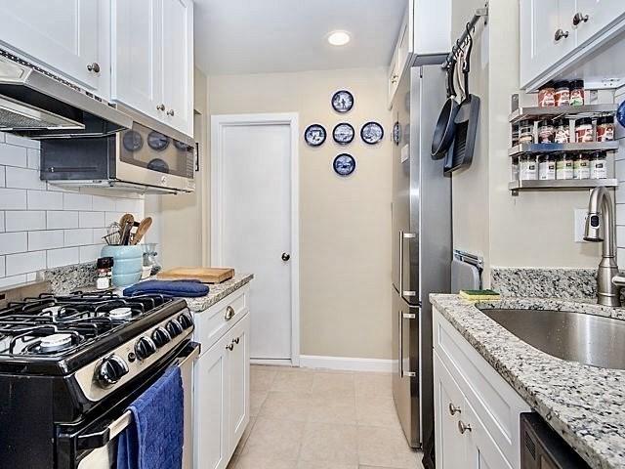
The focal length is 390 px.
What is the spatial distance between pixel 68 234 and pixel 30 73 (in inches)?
38.9

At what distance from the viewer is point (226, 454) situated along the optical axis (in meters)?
1.83

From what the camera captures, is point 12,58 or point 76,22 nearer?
point 12,58

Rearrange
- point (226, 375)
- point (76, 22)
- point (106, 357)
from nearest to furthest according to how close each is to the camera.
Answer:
point (106, 357)
point (76, 22)
point (226, 375)

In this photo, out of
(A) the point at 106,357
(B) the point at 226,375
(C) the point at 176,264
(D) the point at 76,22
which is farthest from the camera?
(C) the point at 176,264

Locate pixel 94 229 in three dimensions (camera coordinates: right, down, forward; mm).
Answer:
(-1087, -27, 1921)

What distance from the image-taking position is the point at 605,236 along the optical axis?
1305 millimetres

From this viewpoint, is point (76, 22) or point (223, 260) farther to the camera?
point (223, 260)

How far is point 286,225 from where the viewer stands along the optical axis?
11.2ft

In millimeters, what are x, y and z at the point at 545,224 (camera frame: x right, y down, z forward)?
(904, -40, 1497)

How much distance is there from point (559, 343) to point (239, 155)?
284cm

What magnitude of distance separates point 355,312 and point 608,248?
2159 millimetres

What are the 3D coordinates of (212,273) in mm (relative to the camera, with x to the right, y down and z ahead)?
(-522, 201, 2014)

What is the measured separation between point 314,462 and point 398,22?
2663 millimetres

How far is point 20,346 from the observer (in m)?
0.93

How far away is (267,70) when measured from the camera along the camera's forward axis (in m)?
3.27

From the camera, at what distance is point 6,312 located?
1262mm

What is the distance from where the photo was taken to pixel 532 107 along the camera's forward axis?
4.59 ft

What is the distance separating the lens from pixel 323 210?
330 centimetres

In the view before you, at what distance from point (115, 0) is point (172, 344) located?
1.37 metres

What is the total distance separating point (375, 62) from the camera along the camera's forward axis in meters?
3.11

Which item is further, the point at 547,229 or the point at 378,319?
the point at 378,319

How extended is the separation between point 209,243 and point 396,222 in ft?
5.79
